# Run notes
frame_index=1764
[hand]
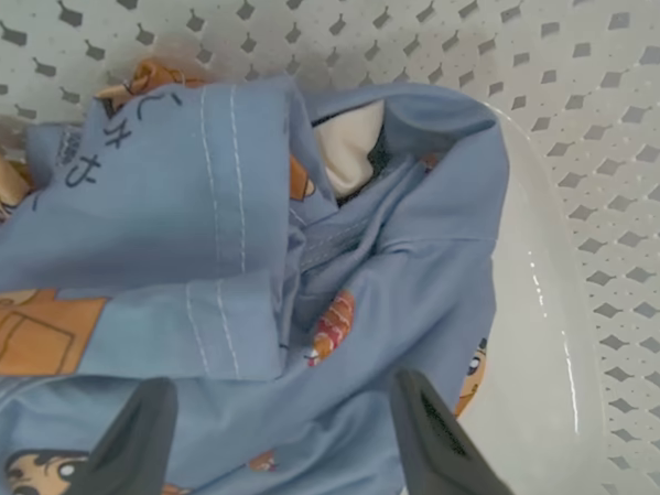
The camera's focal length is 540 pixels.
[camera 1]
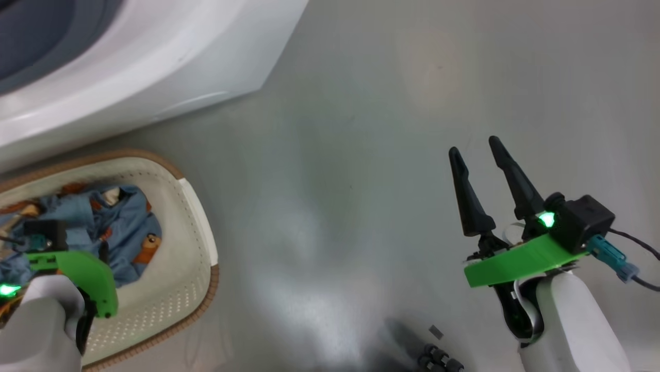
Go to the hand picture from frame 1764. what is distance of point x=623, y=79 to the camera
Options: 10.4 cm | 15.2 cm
15.2 cm

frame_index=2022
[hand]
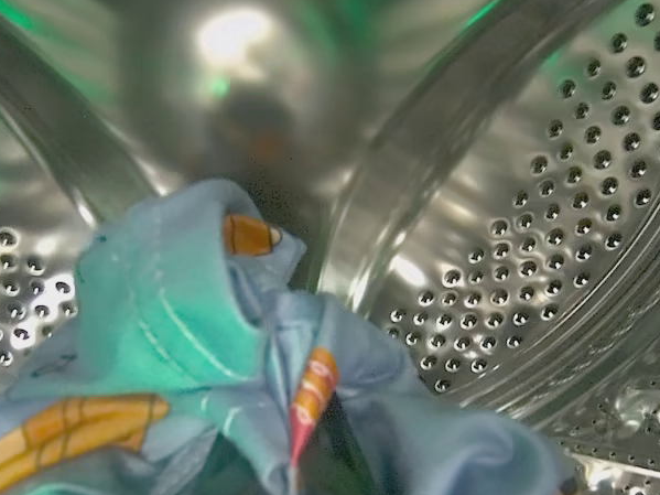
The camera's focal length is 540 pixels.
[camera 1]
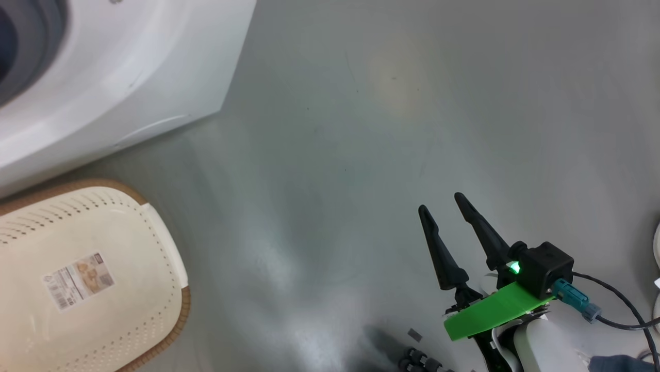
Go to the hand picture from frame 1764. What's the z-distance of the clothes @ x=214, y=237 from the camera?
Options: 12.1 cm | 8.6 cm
12.1 cm

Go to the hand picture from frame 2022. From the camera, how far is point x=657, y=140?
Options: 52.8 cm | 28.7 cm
28.7 cm

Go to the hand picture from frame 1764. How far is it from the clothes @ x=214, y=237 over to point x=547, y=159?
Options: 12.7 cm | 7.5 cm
12.7 cm

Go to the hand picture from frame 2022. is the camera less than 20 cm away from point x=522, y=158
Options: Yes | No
No

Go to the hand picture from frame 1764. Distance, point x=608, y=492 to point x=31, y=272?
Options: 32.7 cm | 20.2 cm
20.2 cm

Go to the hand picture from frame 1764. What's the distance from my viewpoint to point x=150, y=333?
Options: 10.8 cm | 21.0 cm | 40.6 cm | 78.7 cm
10.8 cm

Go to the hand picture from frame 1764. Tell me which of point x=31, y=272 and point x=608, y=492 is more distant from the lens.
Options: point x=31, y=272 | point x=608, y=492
point x=608, y=492

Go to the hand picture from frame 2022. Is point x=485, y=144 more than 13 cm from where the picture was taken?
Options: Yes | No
Yes

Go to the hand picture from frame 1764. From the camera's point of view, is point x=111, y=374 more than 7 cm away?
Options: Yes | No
Yes

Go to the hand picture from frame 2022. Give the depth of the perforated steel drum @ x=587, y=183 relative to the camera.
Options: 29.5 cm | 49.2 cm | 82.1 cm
29.5 cm

